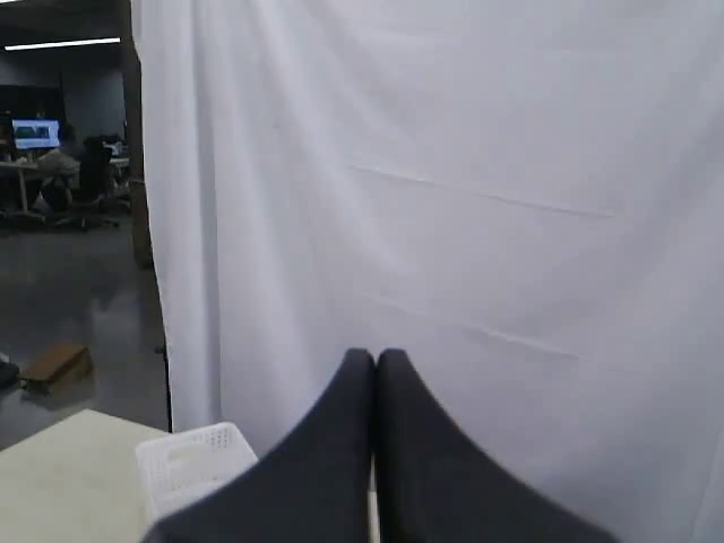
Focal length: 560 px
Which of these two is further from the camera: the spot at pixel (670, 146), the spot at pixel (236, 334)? The spot at pixel (236, 334) is the more distant one.
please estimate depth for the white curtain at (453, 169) Roughly 97.5 cm.
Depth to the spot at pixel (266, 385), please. Roughly 117.8 cm from the viewpoint.
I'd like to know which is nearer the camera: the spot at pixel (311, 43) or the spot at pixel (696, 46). It's the spot at pixel (696, 46).
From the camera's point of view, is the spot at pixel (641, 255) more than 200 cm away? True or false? false
